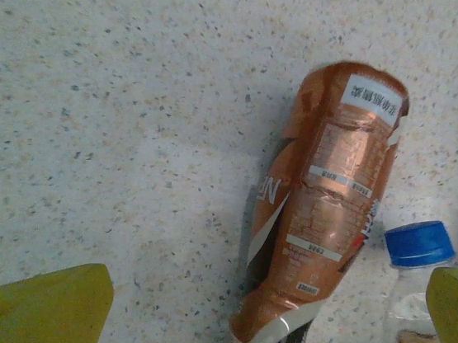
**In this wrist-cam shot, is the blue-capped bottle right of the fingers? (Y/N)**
Y

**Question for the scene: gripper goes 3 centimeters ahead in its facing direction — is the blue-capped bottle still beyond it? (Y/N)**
Y

